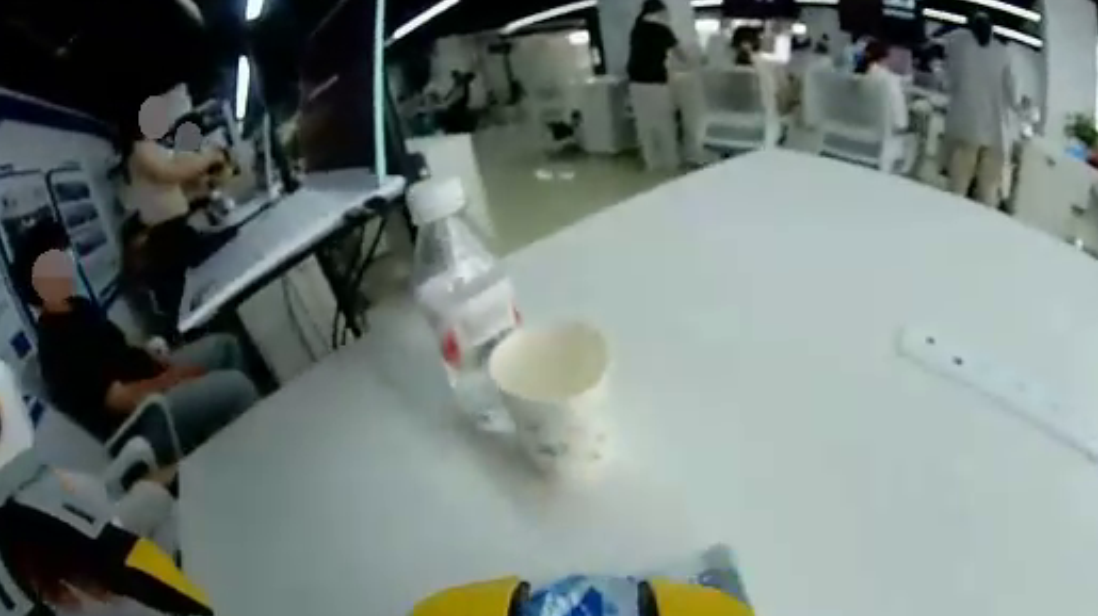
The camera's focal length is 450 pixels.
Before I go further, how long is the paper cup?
89 mm

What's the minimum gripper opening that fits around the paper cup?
53 mm

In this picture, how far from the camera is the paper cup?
252 mm

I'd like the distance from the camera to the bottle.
249 mm

